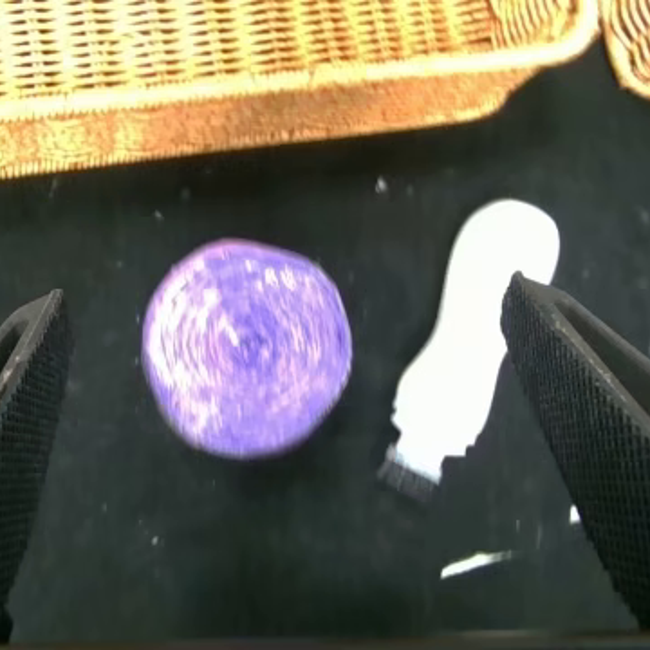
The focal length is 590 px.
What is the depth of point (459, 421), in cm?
26.6
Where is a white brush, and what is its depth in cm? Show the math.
Pixel: (510, 235)
Edges: (404, 490), (527, 204)
Apparent size = sqrt((527 - 404)^2 + (490 - 204)^2) = 311 px
Physical size: about 14.9 cm
Depth = focal length * physical size / apparent size = 590 * 14.9 / 311 = 28.3 cm
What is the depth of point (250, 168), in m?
0.290
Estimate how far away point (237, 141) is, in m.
0.281
